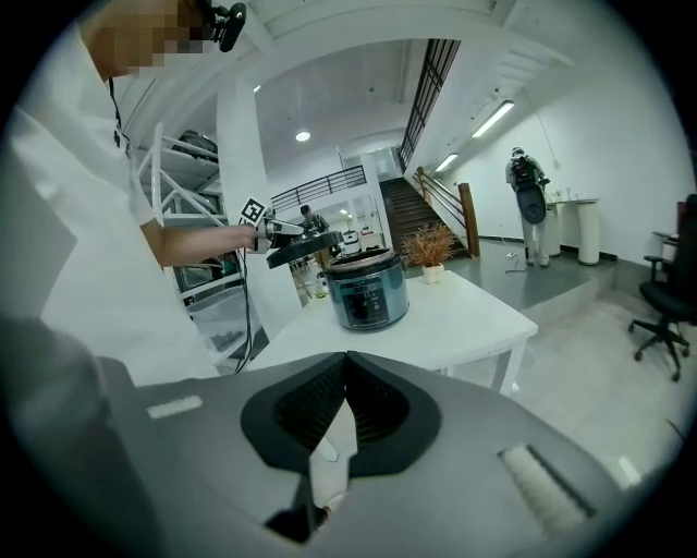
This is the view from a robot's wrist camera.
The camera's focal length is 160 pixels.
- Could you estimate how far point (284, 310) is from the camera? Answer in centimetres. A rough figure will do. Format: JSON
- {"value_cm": 109}
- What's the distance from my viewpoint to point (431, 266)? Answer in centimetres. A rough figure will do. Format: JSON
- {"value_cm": 70}
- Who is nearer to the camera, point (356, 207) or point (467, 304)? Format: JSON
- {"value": "point (467, 304)"}
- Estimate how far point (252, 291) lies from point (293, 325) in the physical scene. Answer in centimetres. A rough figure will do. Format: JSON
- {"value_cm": 54}
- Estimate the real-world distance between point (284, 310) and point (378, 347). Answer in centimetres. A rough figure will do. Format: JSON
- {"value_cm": 87}
